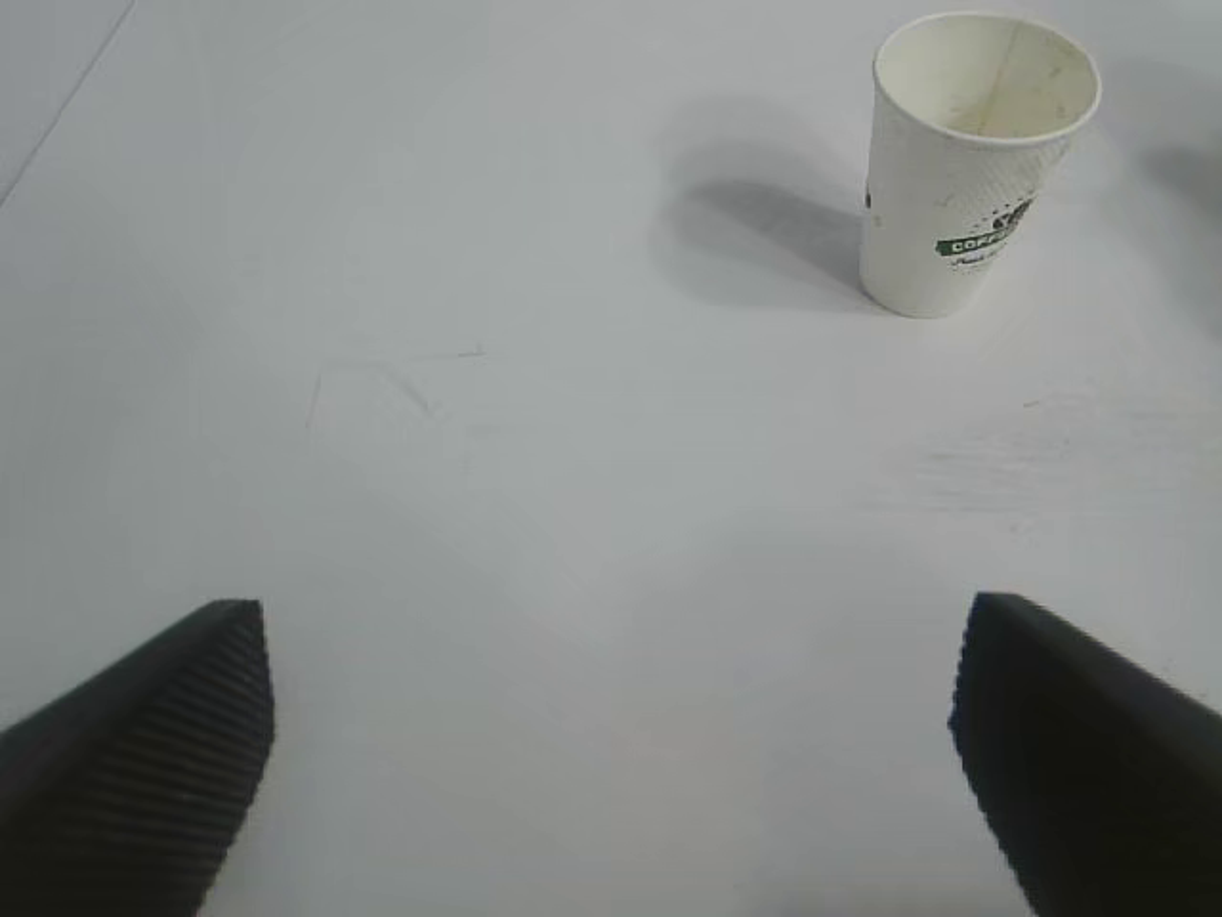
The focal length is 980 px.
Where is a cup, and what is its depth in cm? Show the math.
Pixel: (986, 96)
Edge pixels: (876, 106), (1029, 207)
Span in pixels = sqrt((1029 - 876)^2 + (207 - 106)^2) = 183 px
Real span ≈ 7.1 cm
Depth = focal length * real span / span in pixels = 980 * 7.1 / 183 = 38.0 cm
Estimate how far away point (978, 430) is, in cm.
40.8
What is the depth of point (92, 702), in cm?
9.2
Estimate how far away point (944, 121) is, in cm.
42.5
